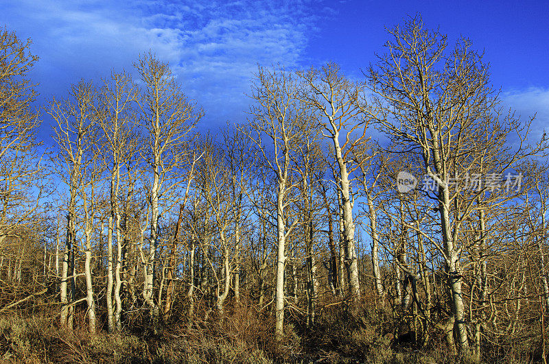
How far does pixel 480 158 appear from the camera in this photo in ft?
29.0

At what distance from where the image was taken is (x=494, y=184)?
816 cm

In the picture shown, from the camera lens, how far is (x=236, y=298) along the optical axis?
48.6ft

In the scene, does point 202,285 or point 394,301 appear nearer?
point 394,301

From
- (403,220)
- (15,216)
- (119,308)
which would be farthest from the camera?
(119,308)

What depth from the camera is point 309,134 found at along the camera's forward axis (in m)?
15.8

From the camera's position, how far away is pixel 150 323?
46.9ft

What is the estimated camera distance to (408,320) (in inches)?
400

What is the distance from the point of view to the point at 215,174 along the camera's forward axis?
18.8 m

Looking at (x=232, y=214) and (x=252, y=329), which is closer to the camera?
(x=252, y=329)

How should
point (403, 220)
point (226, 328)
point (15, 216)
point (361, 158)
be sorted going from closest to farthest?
point (403, 220), point (226, 328), point (15, 216), point (361, 158)

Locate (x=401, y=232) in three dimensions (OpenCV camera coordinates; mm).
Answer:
(3364, 1324, 9094)

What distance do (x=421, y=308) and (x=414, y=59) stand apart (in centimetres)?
652

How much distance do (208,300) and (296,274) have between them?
5370 millimetres

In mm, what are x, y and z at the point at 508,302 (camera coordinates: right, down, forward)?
(5272, 2725, 7766)

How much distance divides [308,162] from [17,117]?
14.2 metres

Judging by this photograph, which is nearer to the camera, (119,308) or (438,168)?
(438,168)

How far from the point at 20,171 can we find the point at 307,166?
12.9m

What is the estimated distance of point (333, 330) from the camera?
1220cm

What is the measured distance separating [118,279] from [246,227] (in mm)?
6822

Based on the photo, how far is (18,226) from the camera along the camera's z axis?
1253cm

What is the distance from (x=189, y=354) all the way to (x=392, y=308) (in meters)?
6.00

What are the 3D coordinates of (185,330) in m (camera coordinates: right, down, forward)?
(-2.97, 4.98, 11.50)
